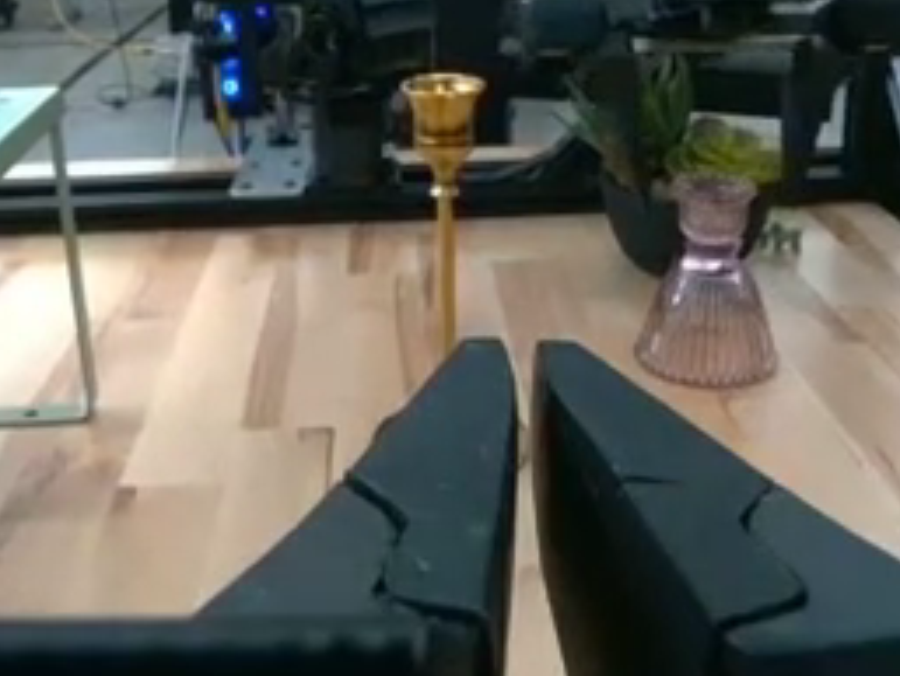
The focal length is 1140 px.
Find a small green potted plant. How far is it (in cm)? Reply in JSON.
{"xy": [663, 141], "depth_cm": 58.7}
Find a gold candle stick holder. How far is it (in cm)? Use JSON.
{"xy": [446, 92], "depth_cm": 40.5}
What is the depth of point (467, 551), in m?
0.066
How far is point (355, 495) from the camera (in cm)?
7.3
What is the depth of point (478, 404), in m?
0.089
